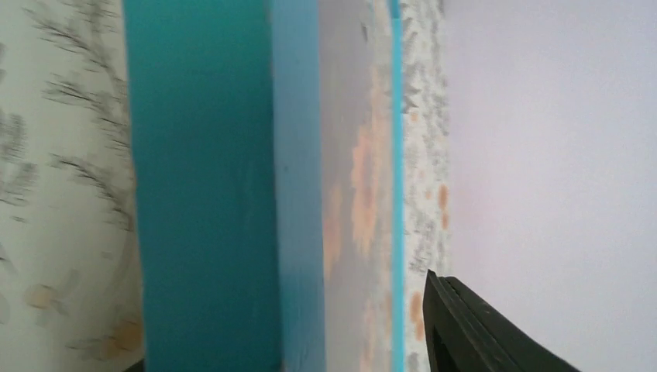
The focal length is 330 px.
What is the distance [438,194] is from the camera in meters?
0.51

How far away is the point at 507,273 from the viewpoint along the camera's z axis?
522 mm

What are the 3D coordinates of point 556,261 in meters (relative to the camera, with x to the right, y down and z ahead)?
(0.330, 0.106, 0.479)

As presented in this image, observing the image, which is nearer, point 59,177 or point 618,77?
point 59,177

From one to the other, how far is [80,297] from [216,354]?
127mm

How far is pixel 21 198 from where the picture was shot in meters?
0.12

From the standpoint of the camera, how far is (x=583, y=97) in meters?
0.43

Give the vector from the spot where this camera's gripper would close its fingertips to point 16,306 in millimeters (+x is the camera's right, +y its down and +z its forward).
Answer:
(-120, 10, 29)

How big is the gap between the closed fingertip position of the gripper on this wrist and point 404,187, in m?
0.33

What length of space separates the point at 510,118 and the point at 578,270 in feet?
0.77

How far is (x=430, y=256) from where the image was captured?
48.7 centimetres

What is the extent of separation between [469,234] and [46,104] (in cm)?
55.2

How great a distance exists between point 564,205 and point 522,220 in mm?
58

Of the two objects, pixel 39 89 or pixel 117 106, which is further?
pixel 117 106

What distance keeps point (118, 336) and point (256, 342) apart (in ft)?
0.46

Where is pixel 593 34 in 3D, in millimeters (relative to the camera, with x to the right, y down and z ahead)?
(334, -196, 417)

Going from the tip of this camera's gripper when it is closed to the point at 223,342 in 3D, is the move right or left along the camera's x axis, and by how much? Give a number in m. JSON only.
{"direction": "left", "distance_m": 0.018}

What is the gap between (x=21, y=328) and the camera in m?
0.12

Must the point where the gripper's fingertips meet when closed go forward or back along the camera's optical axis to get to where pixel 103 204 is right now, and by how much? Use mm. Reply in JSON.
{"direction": "forward", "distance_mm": 51}

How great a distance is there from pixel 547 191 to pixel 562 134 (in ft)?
0.27

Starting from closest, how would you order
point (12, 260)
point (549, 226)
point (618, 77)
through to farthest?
point (12, 260) < point (618, 77) < point (549, 226)

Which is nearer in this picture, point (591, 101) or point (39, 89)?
point (39, 89)

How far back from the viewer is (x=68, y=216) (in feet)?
0.45

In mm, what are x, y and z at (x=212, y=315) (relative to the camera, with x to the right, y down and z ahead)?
(-18, 20, 51)

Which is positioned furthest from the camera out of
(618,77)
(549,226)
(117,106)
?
(549,226)

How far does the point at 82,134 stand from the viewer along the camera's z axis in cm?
13.9

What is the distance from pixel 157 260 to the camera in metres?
0.05
